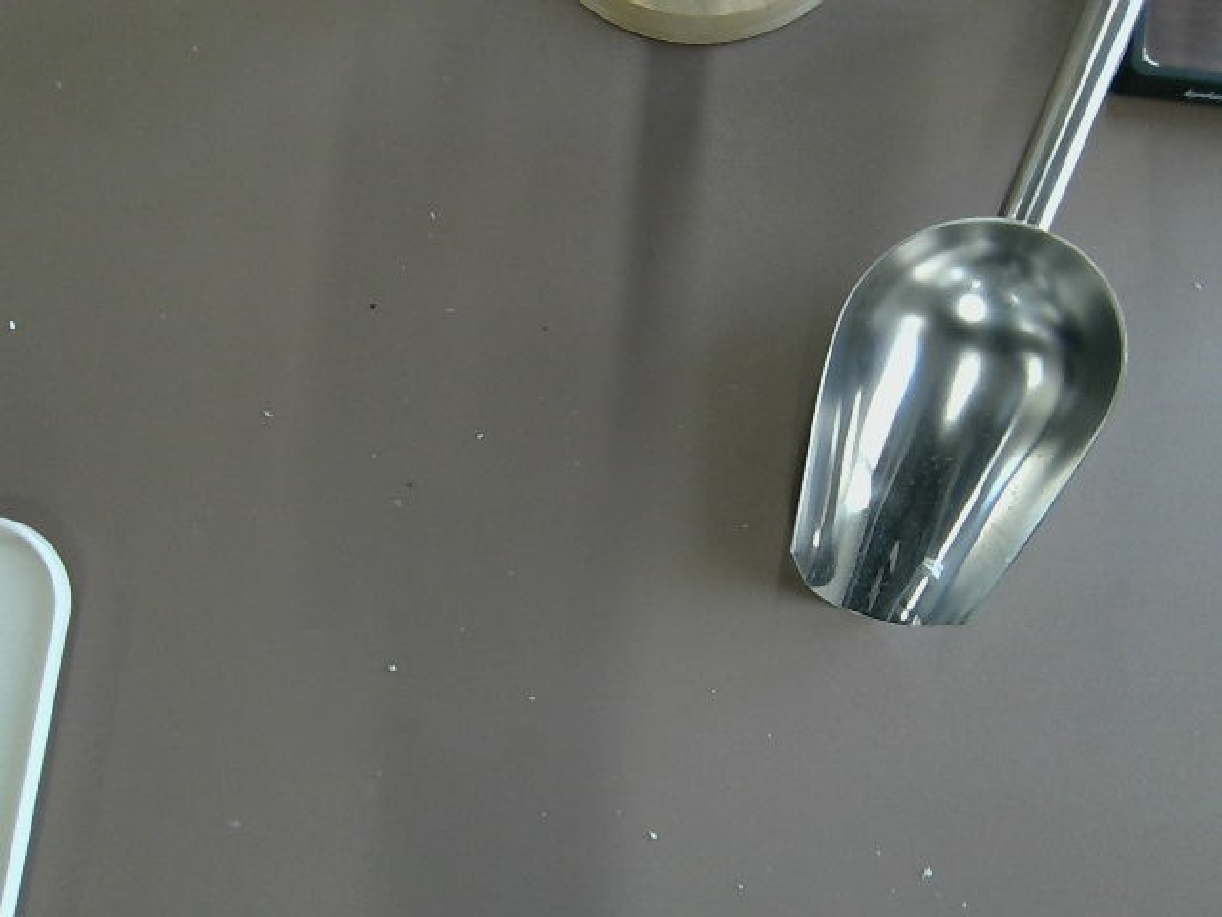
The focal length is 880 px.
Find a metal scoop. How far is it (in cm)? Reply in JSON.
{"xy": [955, 440], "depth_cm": 31.5}
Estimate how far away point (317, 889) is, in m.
0.338
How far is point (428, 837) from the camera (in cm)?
33.7
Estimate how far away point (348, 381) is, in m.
0.352
